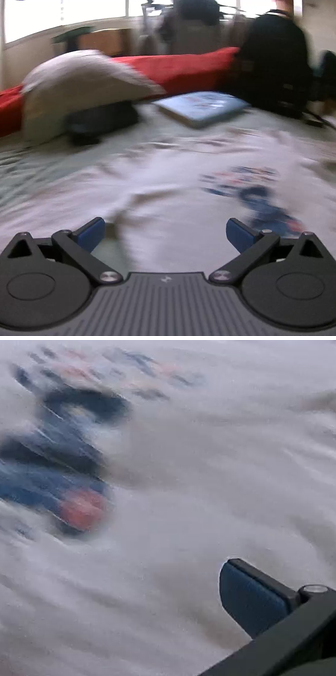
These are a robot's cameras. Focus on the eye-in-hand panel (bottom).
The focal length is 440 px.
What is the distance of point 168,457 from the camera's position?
26.7 cm

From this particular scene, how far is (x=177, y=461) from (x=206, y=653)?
0.117 m

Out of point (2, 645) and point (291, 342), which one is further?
point (291, 342)

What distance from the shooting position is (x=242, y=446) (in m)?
0.268

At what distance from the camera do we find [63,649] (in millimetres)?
196

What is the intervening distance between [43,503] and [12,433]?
0.229 feet

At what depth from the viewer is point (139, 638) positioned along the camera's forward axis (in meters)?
0.199

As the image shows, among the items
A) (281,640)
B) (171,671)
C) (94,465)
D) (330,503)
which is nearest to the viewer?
(281,640)

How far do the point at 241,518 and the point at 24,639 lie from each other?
4.92 inches

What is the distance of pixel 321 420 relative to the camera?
0.277 m

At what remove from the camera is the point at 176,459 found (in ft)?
0.872

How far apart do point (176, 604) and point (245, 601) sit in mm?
94

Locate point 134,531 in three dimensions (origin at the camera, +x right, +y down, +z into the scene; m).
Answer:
(-0.017, 0.013, 0.237)

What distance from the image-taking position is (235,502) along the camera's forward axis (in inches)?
9.57

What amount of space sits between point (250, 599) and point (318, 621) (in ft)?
0.119

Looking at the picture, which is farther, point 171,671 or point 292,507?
point 292,507

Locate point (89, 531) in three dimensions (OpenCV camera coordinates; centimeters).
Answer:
(-4.2, 1.3, 23.8)

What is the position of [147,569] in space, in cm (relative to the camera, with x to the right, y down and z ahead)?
(-1.0, 3.1, 22.2)

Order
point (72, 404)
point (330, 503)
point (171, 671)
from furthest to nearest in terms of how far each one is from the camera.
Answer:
point (72, 404), point (330, 503), point (171, 671)

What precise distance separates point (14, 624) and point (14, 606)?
0.42 inches

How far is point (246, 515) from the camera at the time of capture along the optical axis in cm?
23.8

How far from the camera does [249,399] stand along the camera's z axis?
0.294m

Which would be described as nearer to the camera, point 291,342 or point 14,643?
point 14,643
